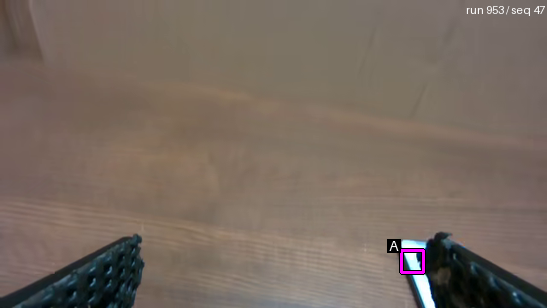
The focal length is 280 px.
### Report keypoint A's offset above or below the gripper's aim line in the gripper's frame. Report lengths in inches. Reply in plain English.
On the wrist cam picture, keypoint A is away from where the fingers aim, vertically, by 6.3 inches down.

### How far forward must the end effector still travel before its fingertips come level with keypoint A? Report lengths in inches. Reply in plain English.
For the fingertips to be even with keypoint A, the arm must advance 5.7 inches.

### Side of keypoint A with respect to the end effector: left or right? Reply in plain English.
Aligning the TCP with keypoint A requires a shift to the right.

